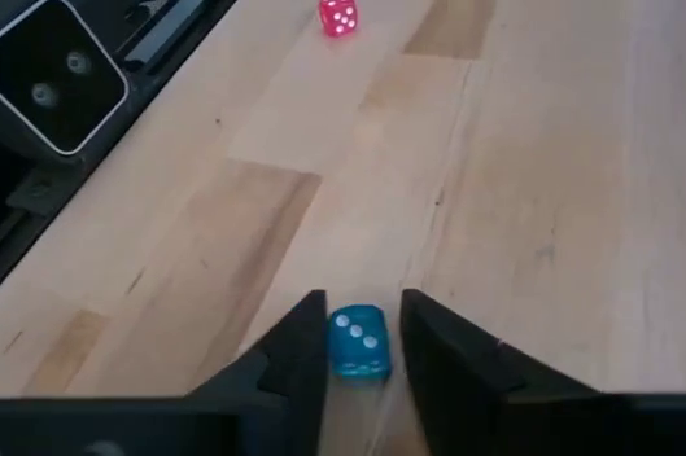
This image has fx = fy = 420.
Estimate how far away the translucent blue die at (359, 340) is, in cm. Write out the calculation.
True size ≈ 1.6 cm
Edge pixels: (359, 305), (359, 380)
Size in the image = 380 - 305 = 75 px
Distance from the camera = focal length × true size / size in the image = 420 × 1.6 / 75 = 9.0 cm
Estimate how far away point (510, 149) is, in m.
0.118
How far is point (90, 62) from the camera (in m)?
0.158
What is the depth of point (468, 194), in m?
0.113
